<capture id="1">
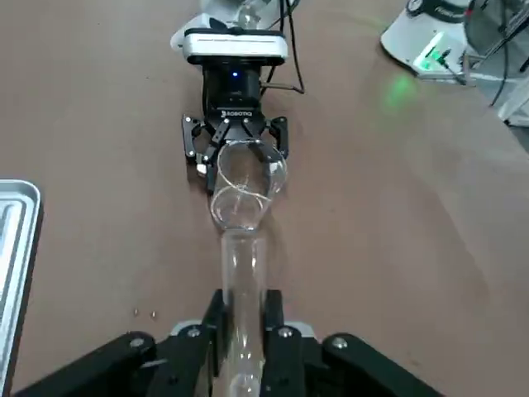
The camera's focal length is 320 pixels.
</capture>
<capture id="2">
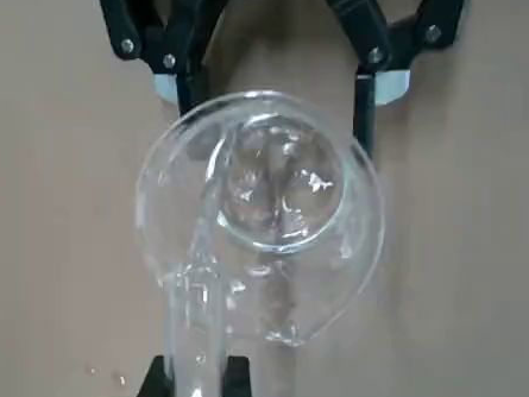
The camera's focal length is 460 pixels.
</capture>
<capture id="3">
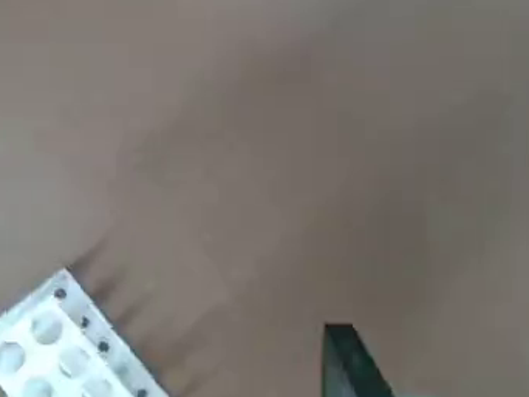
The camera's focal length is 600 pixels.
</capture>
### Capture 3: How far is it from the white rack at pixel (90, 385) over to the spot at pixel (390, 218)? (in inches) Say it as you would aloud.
Twelve inches

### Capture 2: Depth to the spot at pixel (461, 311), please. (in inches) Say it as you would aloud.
Nine inches

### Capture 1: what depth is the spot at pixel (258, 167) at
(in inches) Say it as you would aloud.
Seventeen inches

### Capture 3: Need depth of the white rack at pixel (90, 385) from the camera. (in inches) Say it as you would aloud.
Eighteen inches

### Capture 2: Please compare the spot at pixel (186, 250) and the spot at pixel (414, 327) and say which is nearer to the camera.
The spot at pixel (186, 250)

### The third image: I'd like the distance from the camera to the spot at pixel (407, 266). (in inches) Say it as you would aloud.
Twenty-three inches

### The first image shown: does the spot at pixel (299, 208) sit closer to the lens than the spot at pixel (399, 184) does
Yes

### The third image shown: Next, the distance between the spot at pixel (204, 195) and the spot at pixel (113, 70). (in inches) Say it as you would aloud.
Five inches

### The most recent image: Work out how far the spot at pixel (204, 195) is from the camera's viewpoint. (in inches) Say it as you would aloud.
Twenty-one inches

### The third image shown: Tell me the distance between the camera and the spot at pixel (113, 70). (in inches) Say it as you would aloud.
Twenty inches

